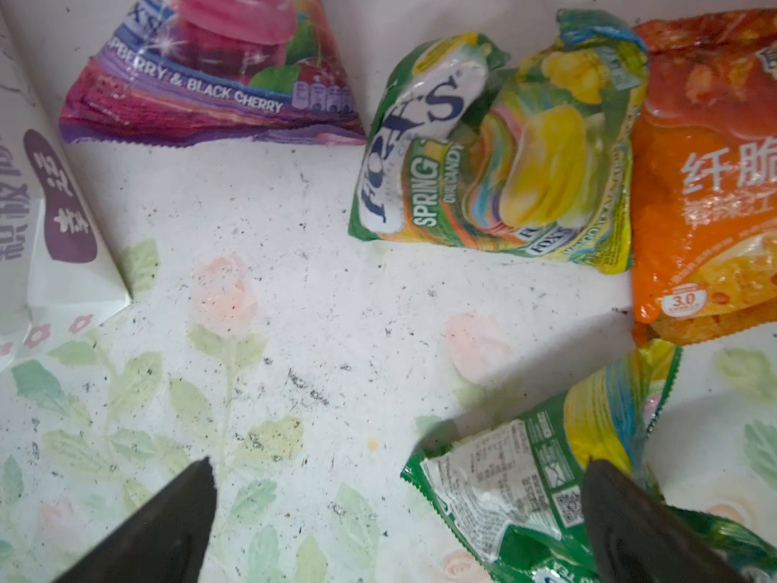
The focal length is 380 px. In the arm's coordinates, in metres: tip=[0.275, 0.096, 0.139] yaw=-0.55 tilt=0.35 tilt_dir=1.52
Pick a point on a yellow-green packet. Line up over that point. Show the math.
Yellow-green packet: pixel (499, 154)
Where the gripper would land: (432, 321)
Offset right in the image ≈ 0.027 m
Offset up in the image ≈ 0.080 m
Image right, in the arm's axes = (cos(yaw), sin(yaw)) = (cos(-0.55), sin(-0.55)) = (0.853, -0.523)
Image up, in the arm's axes = (-sin(yaw), cos(yaw)) = (0.523, 0.853)
Move = offset right * image right + offset up * image up = 0.027 * (0.853, -0.523) + 0.080 * (0.523, 0.853) = (0.065, 0.054) m
Goal = tip + move = (0.275, 0.096) + (0.065, 0.054) = (0.340, 0.150) m
Length of the move = sqrt(0.065^2 + 0.054^2) = 0.085 m
Lined up before the move (within 0.02 m)? 0.085 >= 0.02, so no
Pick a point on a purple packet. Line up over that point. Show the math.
Purple packet: pixel (214, 39)
Where the gripper would land: (432, 321)
Offset right in the image ≈ -0.083 m
Offset up in the image ≈ 0.124 m
Image right, in the arm's axes = (cos(yaw), sin(yaw)) = (cos(-0.55), sin(-0.55)) = (0.853, -0.523)
Image up, in the arm's axes = (-sin(yaw), cos(yaw)) = (0.523, 0.853)
Move = offset right * image right + offset up * image up = -0.083 * (0.853, -0.523) + 0.124 * (0.523, 0.853) = (-0.006, 0.149) m
Goal = tip + move = (0.275, 0.096) + (-0.006, 0.149) = (0.269, 0.245) m
Length of the move = sqrt((-0.006)^2 + 0.149^2) = 0.149 m
Lined up before the move (within 0.02 m)? 0.149 >= 0.02, so no
